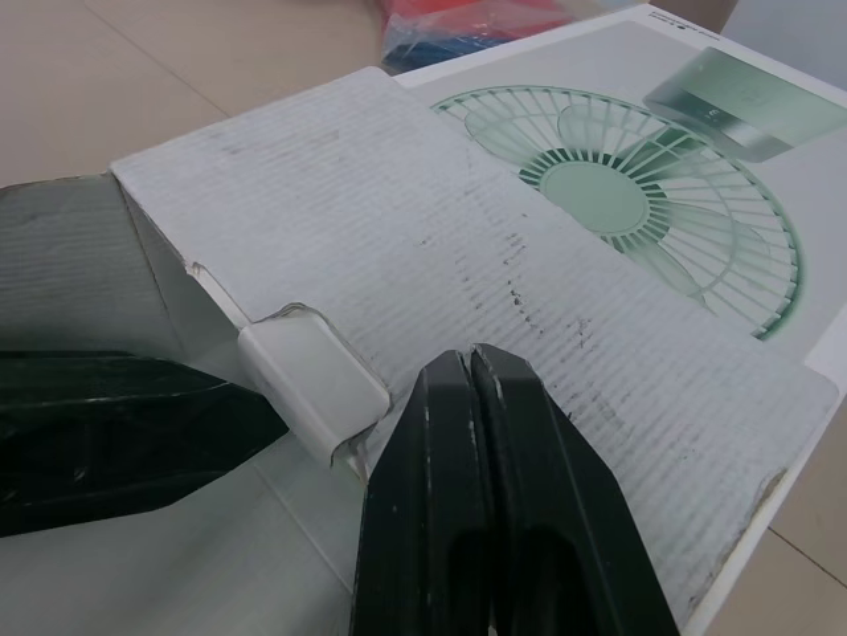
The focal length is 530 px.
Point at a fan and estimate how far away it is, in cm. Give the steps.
Location: (678, 206)
Endpoints: (504, 86), (798, 288)
Span in the image = sqrt((798 - 504)^2 + (288 - 86)^2) = 357 px
Real span: about 10.7 cm
Distance from the camera = focal length * real span / span in the image = 530 * 10.7 / 357 = 15.9 cm
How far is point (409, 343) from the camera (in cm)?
10.8
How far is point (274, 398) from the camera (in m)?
0.10
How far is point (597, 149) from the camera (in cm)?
15.9
